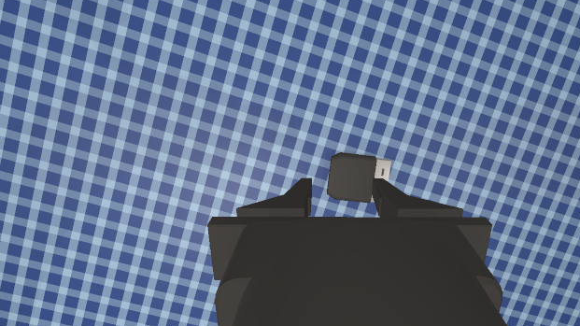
Q1. In the approach direction, what's the distance between the fingertips and the plug (inches)?
A1. 3.3 inches in the pointing direction.

Q2. what sideways move puts the gripper in line with the plug (inches)?
A2. Approximately 0.6 inches right.

Q3. What forward advance puts the fingertips level with pixel x=58, y=310 (inches)?
A3. Roughly 2.6 inches ahead of the tips.

